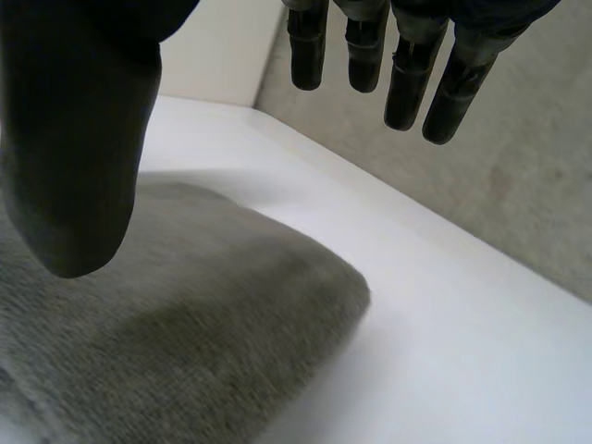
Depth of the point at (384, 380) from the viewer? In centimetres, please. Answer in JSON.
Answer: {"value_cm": 26.8}
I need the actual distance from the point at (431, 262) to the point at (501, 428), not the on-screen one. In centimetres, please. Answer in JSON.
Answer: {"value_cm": 23.8}
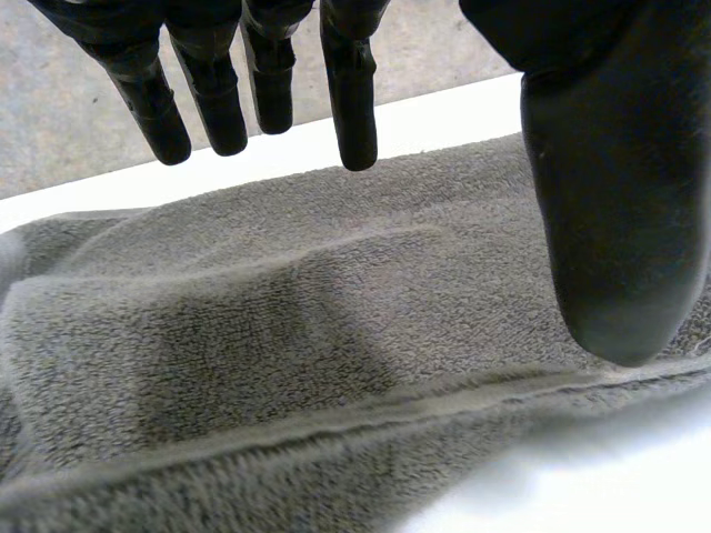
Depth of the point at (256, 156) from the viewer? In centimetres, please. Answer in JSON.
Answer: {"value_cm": 59.7}
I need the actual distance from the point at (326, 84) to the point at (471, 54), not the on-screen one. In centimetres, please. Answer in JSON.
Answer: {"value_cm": 30.1}
